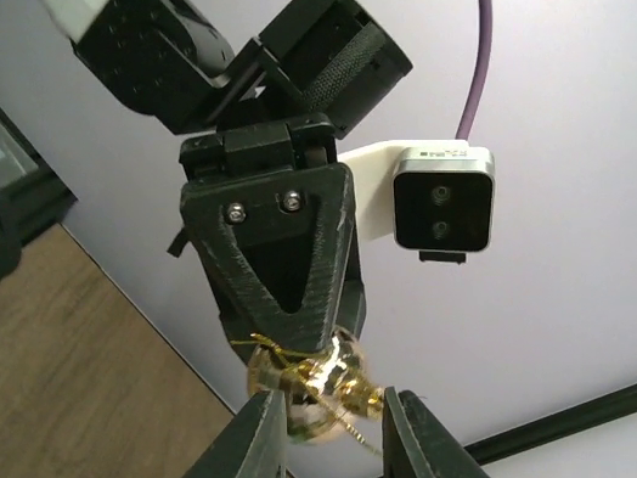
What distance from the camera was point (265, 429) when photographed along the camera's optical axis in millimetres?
78

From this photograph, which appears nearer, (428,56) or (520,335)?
(428,56)

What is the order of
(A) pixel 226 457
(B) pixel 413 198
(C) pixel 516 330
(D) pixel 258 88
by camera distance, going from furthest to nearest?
(C) pixel 516 330 > (D) pixel 258 88 > (B) pixel 413 198 > (A) pixel 226 457

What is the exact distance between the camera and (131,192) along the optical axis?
0.657m

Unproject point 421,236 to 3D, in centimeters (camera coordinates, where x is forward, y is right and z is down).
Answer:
(21.6, 4.7, -0.1)

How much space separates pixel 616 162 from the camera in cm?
60.6

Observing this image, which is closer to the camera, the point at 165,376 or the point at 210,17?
the point at 210,17

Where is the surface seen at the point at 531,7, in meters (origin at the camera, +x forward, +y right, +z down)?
(0.534, 0.242, -0.262)

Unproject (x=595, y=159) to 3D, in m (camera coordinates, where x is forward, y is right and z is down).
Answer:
(0.606, 0.359, -0.102)

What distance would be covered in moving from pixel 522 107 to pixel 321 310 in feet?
1.763

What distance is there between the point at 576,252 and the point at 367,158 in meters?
0.573

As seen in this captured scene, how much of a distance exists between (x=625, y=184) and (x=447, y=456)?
686 mm

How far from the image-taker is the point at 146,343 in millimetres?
653

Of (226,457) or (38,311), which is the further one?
(38,311)

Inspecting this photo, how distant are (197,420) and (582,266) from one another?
59.6 centimetres

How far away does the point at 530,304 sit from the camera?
27.96 inches

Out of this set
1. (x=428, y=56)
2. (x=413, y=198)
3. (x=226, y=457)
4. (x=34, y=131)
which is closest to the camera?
(x=226, y=457)

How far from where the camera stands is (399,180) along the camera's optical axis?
203 mm

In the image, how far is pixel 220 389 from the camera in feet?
2.668

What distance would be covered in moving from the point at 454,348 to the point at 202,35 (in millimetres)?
632

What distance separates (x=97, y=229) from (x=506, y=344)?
0.646 meters

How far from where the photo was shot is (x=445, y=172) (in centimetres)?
19.5

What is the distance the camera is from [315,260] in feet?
0.519
